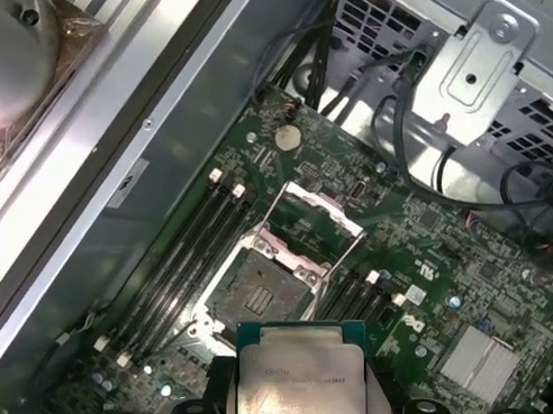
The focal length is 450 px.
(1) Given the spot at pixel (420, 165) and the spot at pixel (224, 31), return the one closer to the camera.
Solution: The nearer one is the spot at pixel (224, 31).
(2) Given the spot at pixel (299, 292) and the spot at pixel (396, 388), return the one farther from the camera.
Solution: That's the spot at pixel (299, 292).
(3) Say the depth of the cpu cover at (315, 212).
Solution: About 13.3 inches from the camera.
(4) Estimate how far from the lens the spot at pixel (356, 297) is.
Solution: Maybe 12.9 inches.
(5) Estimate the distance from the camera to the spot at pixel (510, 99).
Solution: Looks like 11.2 inches.
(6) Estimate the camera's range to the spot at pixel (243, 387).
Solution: Somewhere near 6.0 inches.
